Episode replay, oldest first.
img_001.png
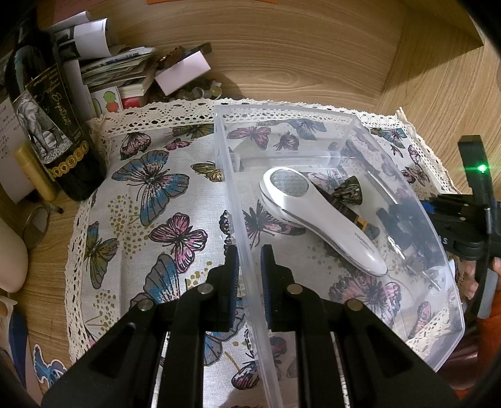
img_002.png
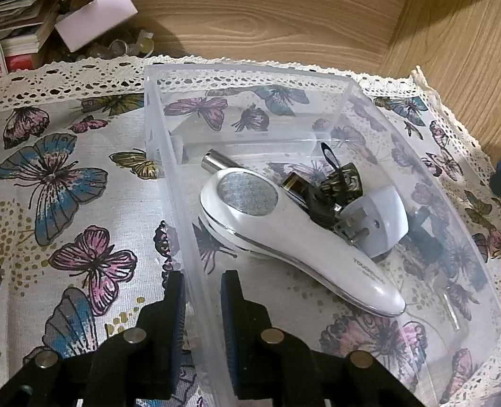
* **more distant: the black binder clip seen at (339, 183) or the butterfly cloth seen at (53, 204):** The black binder clip.
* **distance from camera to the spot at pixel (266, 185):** 16.3 cm.
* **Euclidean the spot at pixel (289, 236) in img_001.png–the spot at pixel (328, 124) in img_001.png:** 12.9 cm.
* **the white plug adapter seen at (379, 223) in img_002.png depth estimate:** 16.0 cm.
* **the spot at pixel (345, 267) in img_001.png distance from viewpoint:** 16.0 cm.
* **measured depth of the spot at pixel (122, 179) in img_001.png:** 18.3 cm.
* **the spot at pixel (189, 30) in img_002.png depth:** 30.3 cm.
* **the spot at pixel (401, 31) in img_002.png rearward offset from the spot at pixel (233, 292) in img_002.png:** 28.6 cm.
